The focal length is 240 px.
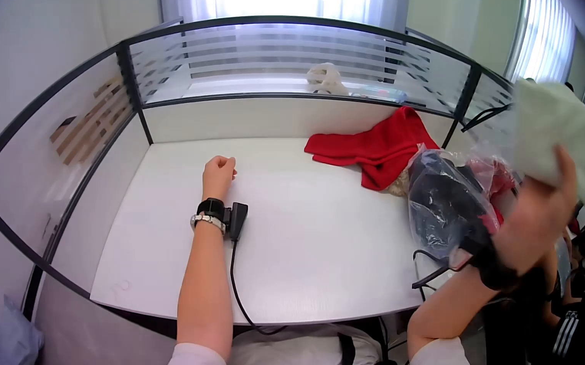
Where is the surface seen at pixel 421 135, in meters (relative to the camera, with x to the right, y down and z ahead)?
(0.358, -0.135, 0.578)

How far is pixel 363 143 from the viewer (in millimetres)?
609

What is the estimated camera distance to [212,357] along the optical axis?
0.22 meters

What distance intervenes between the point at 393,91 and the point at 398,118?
0.29 metres

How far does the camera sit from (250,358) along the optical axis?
351mm

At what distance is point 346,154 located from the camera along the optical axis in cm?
60.2

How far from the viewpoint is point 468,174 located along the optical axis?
0.43m

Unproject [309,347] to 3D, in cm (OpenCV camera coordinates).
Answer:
(3.5, 29.4, 34.5)

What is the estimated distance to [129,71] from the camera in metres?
0.46

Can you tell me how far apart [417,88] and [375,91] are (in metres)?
0.23

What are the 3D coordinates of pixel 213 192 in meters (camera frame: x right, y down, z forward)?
(-0.150, 0.017, 0.431)

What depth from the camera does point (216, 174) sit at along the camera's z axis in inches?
18.16

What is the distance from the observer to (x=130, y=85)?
0.49m

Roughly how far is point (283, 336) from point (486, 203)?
0.51m

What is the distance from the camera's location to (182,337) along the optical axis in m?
0.25

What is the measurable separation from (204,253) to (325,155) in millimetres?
397
